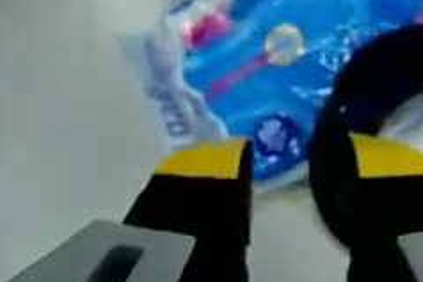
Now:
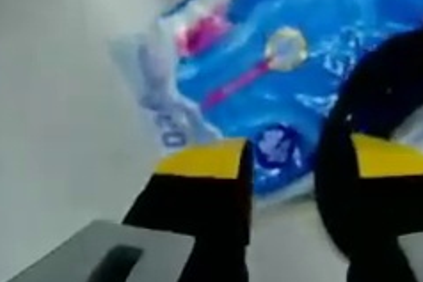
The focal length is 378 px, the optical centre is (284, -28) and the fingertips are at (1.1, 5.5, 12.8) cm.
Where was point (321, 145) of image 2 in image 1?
[316, 135]
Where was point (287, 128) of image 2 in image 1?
[284, 118]
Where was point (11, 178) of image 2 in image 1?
[15, 170]
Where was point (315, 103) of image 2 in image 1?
[311, 95]
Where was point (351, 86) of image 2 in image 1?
[344, 79]
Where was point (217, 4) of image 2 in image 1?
[221, 3]
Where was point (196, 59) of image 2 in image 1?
[200, 52]
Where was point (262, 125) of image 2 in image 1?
[261, 115]
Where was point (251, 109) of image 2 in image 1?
[251, 99]
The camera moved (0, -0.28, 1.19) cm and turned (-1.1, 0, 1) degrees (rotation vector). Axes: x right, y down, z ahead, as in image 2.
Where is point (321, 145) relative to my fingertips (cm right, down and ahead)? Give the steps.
Match in image 1: (316, 135)
Lens distortion: too large to triangulate
Estimated depth ≈ 13.1 cm
Right of the camera ≈ 1.4 cm
Down from the camera ≈ 6.5 cm
From the fingertips = (right, down, depth) − fingertips = (1.4, 6.5, 13.1) − (1.1, 5.5, 12.8) = (0.3, 1.0, 0.3) cm
Between the fingers? yes
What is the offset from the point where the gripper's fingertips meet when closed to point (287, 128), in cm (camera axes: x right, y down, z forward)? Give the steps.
Match in image 1: (284, 118)
Lens distortion: significant, but it mostly cancels in the depth
With the camera's turn undone = (284, 118) rotated by (1.1, 0, -1) degrees = (286, 110)
Parallax in y = 110 − 128 = -18 px
Pixels from centre = 110 − (-28) = 138 px
Depth = (focal length × move down − pixels from centre × move ahead) / parallax = (378 × (-0.28) − 138 × 1.19) / (-18) = (-105.84 − 164.22) / (-18) = -270.06 / (-18) = 15.0 cm
Right of the camera ≈ 0.1 cm
Down from the camera ≈ 6.6 cm
From the fingertips = (right, down, depth) − fingertips = (0.1, 6.6, 15.0) − (1.1, 5.5, 12.8) = (-1.0, 1.1, 2.2) cm
Between the fingers? no
